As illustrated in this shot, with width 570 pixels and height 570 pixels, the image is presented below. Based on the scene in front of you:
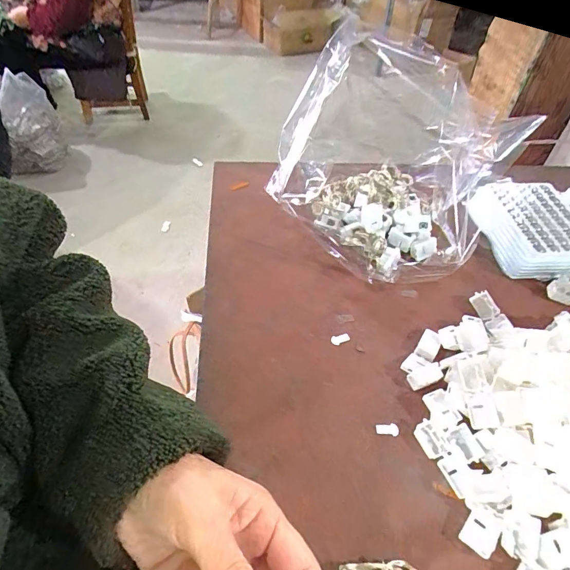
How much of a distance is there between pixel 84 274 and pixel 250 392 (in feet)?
0.527

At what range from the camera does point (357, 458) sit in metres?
0.304

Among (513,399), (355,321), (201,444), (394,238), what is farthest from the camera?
(394,238)

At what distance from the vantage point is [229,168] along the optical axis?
54.9 centimetres

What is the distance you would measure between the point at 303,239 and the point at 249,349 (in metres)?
0.150

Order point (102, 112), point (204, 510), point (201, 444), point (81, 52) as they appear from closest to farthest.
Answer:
1. point (204, 510)
2. point (201, 444)
3. point (81, 52)
4. point (102, 112)

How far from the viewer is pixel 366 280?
0.420 meters

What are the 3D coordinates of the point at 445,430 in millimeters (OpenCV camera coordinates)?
(124, 112, 313)

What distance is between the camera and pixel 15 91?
61.38 inches

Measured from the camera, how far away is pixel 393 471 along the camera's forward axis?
0.983ft

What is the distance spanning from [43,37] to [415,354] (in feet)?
6.650

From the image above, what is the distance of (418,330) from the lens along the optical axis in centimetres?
38.1

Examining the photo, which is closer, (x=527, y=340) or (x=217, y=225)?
(x=527, y=340)

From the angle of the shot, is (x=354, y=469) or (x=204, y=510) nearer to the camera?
(x=204, y=510)

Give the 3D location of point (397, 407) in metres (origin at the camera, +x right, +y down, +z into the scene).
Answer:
(0.092, 0.100, 0.332)

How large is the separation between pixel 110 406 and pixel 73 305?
0.091 m

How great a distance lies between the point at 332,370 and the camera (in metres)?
0.354

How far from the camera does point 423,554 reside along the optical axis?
0.264 m

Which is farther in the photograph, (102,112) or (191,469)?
(102,112)

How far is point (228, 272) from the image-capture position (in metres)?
0.429

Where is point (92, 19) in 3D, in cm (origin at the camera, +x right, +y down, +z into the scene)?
(-78.7, -108.5, 167.9)

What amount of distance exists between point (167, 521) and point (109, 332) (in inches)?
5.53
